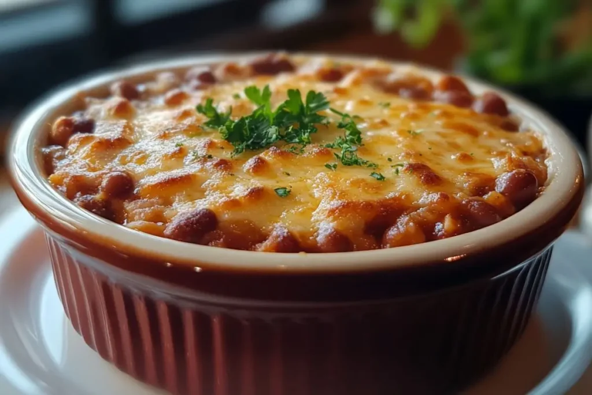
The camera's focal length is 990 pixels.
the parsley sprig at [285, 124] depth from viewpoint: 24.1 cm
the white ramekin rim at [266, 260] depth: 18.7 cm
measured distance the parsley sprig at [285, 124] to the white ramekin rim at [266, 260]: 6.1 cm
